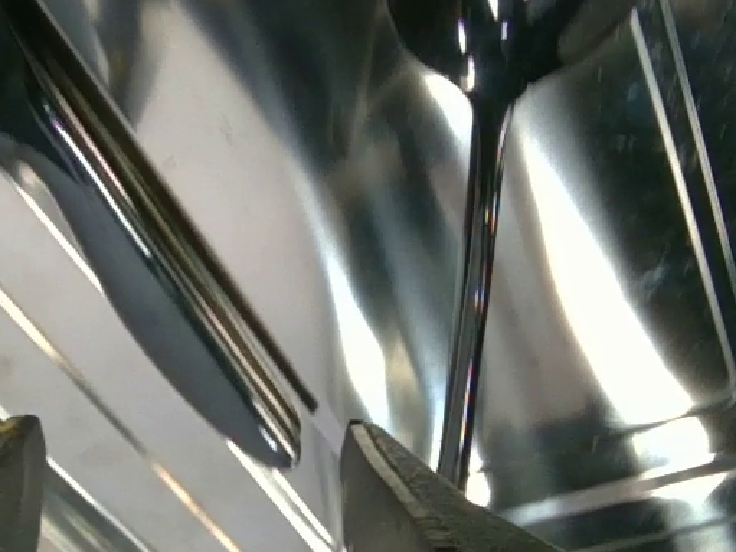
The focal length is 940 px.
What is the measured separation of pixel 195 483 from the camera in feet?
0.758

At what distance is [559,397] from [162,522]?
0.348 feet

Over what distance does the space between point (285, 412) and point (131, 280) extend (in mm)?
51

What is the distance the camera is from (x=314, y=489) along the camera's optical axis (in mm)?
233

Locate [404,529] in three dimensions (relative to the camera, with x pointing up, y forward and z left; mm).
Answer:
(-29, 107, -4)

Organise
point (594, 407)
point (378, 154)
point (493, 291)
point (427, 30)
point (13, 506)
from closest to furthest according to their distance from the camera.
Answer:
1. point (13, 506)
2. point (427, 30)
3. point (378, 154)
4. point (493, 291)
5. point (594, 407)

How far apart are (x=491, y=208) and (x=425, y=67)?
0.115 feet

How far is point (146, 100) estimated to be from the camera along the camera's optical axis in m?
0.160

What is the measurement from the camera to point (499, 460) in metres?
0.228

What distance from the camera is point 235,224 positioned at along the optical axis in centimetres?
17.9

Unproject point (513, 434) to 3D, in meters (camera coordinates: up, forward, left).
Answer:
(-0.036, 0.222, -0.032)

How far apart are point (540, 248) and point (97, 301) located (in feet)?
0.292

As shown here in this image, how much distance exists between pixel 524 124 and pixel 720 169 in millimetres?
36

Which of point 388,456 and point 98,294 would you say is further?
point 98,294

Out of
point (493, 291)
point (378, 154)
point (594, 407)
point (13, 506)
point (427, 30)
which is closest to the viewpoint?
point (13, 506)

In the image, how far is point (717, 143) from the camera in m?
0.174

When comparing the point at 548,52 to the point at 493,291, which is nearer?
the point at 548,52

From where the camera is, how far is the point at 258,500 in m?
0.236

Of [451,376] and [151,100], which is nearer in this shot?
[151,100]

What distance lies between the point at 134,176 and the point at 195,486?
95 millimetres

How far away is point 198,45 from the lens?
0.507 ft

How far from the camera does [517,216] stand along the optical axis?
0.597 feet

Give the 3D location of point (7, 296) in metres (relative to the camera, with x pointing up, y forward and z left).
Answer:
(-0.004, 0.187, 0.076)
